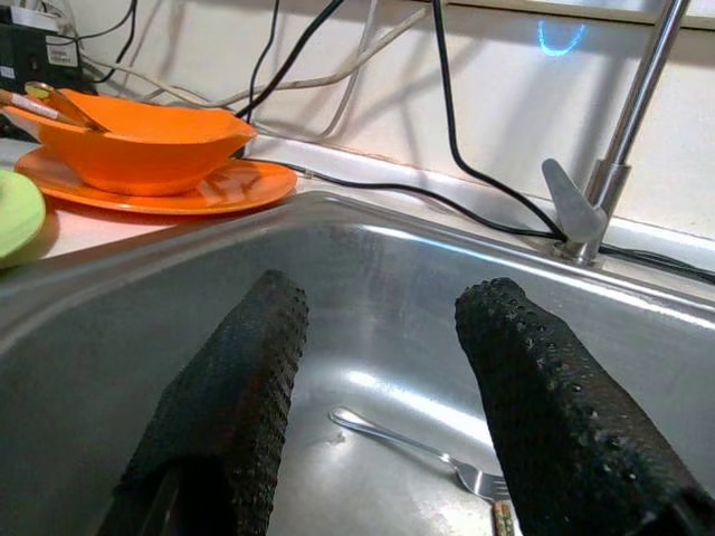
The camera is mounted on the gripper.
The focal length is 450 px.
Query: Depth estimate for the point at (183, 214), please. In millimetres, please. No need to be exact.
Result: 353
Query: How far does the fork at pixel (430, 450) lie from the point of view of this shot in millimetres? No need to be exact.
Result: 409
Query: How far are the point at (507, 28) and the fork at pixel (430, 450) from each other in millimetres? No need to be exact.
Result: 403
